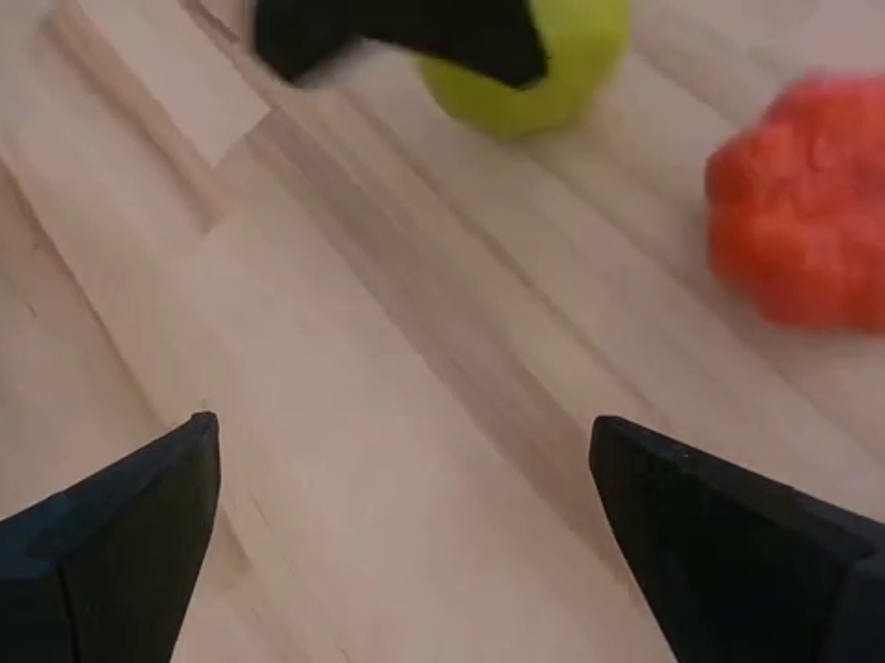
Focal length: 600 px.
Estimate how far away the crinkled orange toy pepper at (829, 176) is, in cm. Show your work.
Real span: about 6.9 cm
Opposite edges: (829, 78), (829, 326)
Apparent span = 326 - 78 = 248 px
Distance = focal length * real span / apparent span = 600 * 6.9 / 248 = 16.7 cm
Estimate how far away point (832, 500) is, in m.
0.188
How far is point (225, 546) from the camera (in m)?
0.252
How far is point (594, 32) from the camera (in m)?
0.194
